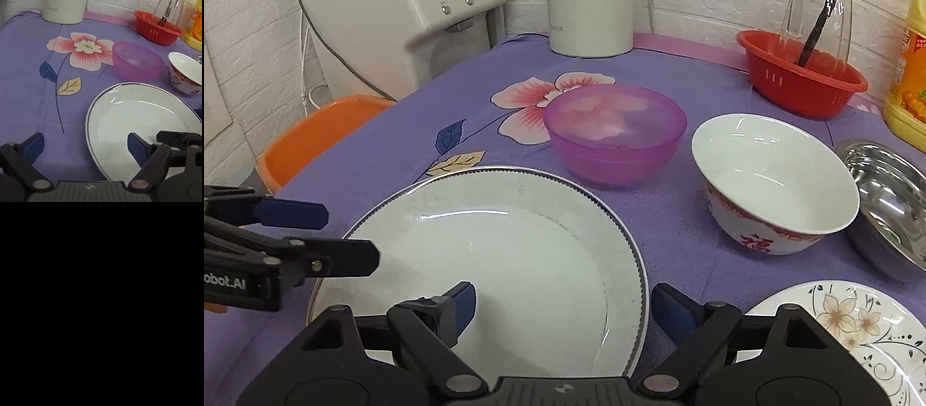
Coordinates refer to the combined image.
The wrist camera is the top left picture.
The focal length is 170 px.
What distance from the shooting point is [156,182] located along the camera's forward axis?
0.217 ft

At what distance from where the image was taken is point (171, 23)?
1.545 feet

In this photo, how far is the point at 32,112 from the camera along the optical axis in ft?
0.646

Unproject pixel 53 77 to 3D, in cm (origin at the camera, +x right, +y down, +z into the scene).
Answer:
(-7.4, -3.6, 25.2)

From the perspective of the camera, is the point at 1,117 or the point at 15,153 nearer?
the point at 15,153

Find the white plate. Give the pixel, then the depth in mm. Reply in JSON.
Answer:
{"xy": [131, 116], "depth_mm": 221}

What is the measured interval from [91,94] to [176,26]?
1.536 ft

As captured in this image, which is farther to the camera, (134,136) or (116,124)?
(116,124)

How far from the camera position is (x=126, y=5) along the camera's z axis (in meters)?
0.544

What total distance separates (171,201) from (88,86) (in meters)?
0.221

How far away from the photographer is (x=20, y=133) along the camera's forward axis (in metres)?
0.171

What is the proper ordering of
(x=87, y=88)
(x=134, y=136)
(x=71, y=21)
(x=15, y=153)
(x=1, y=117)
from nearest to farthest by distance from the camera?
(x=15, y=153) < (x=134, y=136) < (x=1, y=117) < (x=87, y=88) < (x=71, y=21)

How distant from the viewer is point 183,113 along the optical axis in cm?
23.4

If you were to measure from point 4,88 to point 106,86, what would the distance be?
0.158 metres

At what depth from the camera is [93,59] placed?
1.049 feet

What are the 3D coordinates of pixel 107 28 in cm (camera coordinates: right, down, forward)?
(2.0, -21.9, 47.3)

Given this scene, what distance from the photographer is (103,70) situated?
30.0cm

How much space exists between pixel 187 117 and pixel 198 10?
50.9cm
